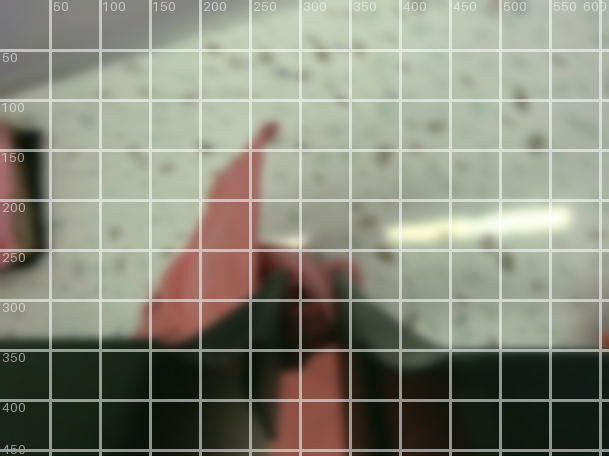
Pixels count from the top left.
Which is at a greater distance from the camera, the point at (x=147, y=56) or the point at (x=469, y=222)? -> The point at (x=147, y=56).
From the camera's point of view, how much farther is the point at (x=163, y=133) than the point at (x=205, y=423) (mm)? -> About 427 millimetres.
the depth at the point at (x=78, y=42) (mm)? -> About 521 millimetres.
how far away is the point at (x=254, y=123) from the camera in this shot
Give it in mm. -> About 440 millimetres.
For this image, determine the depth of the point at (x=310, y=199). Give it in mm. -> About 412 millimetres.
